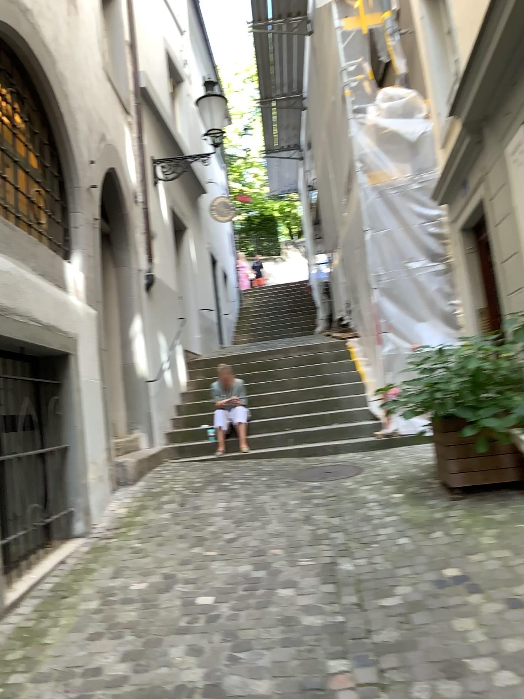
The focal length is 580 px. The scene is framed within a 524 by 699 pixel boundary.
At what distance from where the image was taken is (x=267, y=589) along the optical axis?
10.0ft

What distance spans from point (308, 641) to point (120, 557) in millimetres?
1778

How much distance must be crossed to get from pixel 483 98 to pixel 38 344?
362 centimetres

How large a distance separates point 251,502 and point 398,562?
6.02 feet

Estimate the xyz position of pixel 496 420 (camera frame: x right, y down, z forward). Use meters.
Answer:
(1.59, 0.50, 3.96)

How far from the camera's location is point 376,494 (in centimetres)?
449

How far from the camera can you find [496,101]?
13.7 feet

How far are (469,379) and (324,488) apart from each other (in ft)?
5.22

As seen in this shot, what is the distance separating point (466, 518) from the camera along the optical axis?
11.8ft

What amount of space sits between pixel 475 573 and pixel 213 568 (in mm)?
1477

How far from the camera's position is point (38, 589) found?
3.43 m

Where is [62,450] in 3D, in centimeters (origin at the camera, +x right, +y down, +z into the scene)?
(-155, 80, 452)

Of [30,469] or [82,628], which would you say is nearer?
[82,628]

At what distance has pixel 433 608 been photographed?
2.59 m

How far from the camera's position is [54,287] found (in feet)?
15.0

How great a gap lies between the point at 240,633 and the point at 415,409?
2039 millimetres

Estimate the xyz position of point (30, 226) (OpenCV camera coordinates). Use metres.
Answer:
(-1.72, -0.89, 4.30)

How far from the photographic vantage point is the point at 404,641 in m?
2.38

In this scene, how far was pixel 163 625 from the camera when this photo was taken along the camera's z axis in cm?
279
